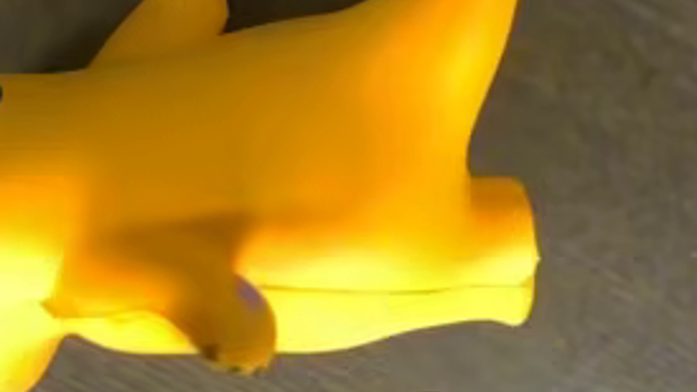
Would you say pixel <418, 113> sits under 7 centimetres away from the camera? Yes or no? no
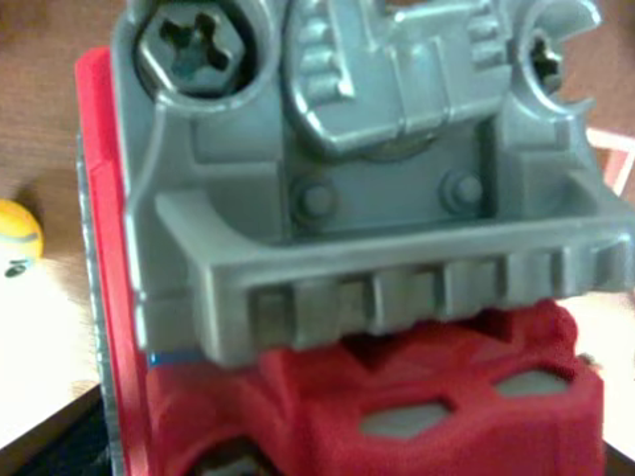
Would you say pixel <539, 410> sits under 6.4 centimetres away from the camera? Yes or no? yes
